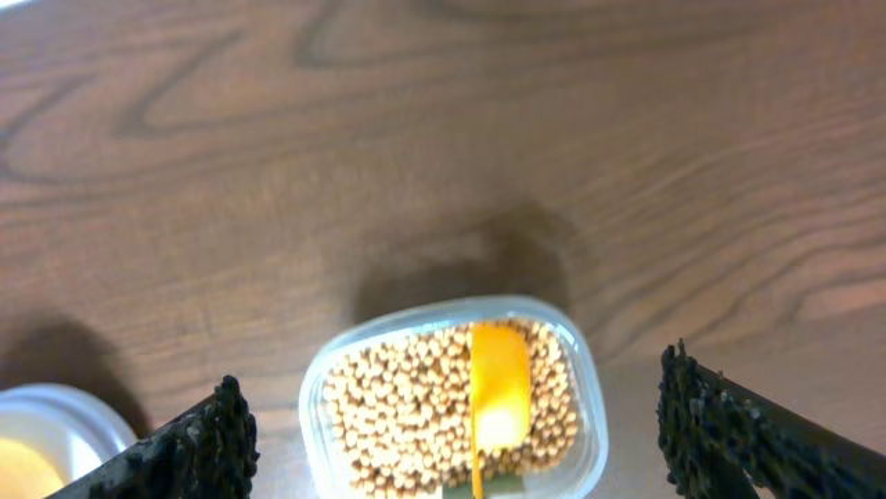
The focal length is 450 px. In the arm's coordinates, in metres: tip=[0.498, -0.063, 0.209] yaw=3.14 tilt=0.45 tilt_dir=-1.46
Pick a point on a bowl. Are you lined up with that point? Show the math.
Bowl: at (438, 312)
Spot straight below the gripper: (454, 317)
Error right in the image ≈ -0.009 m
Error up in the image ≈ 0.002 m
Image right, in the arm's axes = (cos(yaw), sin(yaw)) = (cos(3.14), sin(3.14)) = (-1.000, 0.002)
Image up, in the arm's axes = (-sin(yaw), cos(yaw)) = (-0.002, -1.000)
Move = error right × image right + error up × image up = -0.009 × (-1.000, 0.002) + 0.002 × (-0.002, -1.000) = (0.009, -0.002) m
Goal = tip + move = (0.498, -0.063) + (0.009, -0.002) = (0.507, -0.065) m
Distance to move = √(0.009² + (-0.002)²) = 0.009 m
Lined up (within 0.02 m)? 0.009 < 0.02, so yes
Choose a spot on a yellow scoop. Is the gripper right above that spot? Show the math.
Yellow scoop: at (500, 351)
Spot straight below the gripper: (454, 317)
Error right in the image ≈ 0.023 m
Error up in the image ≈ -0.015 m
Image right, in the arm's axes = (cos(yaw), sin(yaw)) = (cos(3.14), sin(3.14)) = (-1.000, 0.002)
Image up, in the arm's axes = (-sin(yaw), cos(yaw)) = (-0.002, -1.000)
Move = error right × image right + error up × image up = 0.023 × (-1.000, 0.002) + (-0.015) × (-0.002, -1.000) = (-0.023, 0.015) m
Goal = tip + move = (0.498, -0.063) + (-0.023, 0.015) = (0.475, -0.048) m
Distance to move = √((-0.023)² + 0.015²) = 0.027 m
Lined up (within 0.02 m)? 0.027 ≥ 0.02, so no
